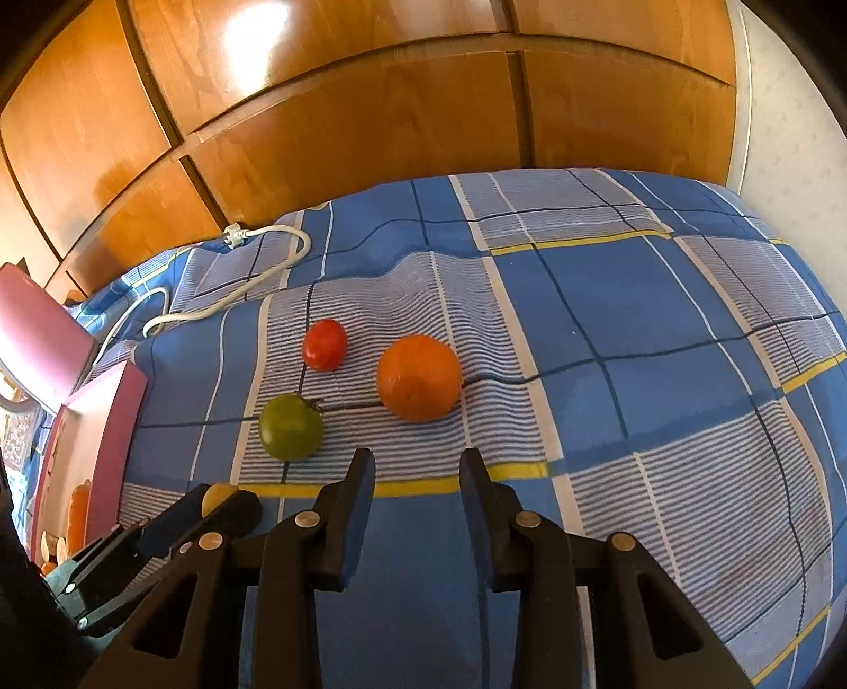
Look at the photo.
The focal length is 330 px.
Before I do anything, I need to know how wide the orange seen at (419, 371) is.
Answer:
3.8 cm
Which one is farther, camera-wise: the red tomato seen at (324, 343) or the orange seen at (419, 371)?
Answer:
the red tomato
